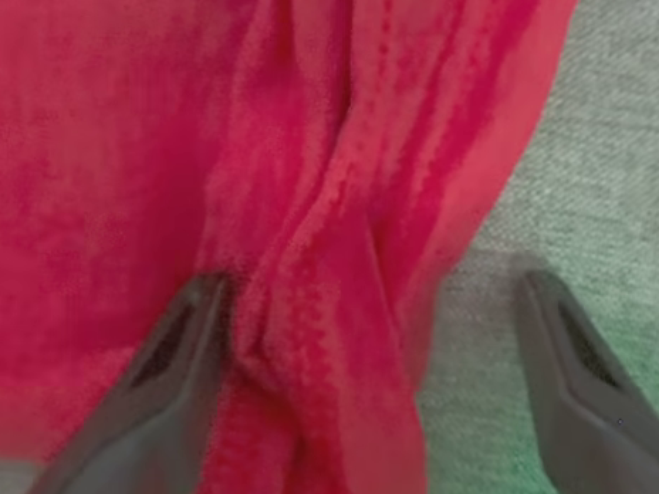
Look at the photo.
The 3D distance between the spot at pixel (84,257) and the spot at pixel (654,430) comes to 2.8 inches.
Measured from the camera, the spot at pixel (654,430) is 3.0 inches away.
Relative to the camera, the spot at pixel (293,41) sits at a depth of 3.6 inches.
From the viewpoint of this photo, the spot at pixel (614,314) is 4.0 inches away.
